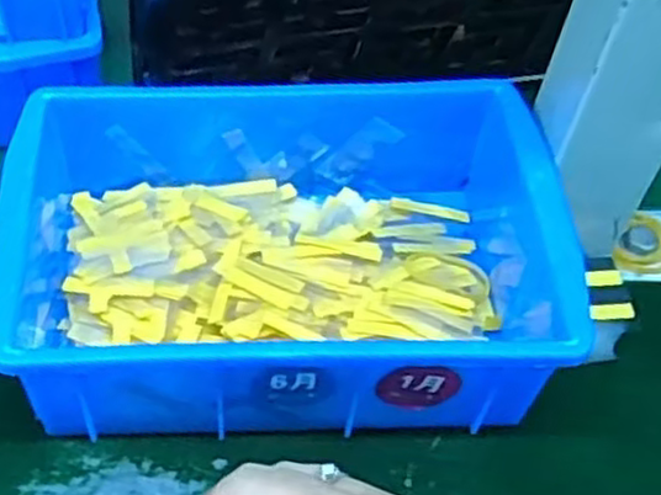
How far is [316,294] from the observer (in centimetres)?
34.6

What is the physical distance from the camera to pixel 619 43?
0.993 feet

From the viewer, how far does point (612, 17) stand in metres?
0.301

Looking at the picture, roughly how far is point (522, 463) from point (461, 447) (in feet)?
0.075

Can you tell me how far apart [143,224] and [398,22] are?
14.7 cm

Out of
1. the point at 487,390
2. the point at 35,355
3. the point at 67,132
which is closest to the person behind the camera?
the point at 35,355

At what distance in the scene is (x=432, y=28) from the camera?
0.420 metres

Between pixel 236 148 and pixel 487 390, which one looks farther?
pixel 236 148

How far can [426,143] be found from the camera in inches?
15.44

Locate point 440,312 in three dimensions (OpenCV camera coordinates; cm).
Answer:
(4.3, 2.6, 35.5)

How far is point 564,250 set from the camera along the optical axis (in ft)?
1.038

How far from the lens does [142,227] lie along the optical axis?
0.361 m

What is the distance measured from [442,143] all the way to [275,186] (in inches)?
2.91

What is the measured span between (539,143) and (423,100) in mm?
53

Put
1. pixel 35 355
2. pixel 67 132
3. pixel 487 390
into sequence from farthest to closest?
pixel 67 132
pixel 487 390
pixel 35 355

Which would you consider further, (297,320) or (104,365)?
(297,320)

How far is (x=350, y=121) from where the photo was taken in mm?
377

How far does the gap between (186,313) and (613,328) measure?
170 millimetres

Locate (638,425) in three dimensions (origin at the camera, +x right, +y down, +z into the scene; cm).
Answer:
(12.0, 7.1, 35.7)

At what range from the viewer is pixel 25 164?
0.324m

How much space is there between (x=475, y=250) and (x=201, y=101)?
13.2 centimetres

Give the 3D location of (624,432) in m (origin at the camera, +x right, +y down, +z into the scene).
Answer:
(0.114, 0.073, 0.353)
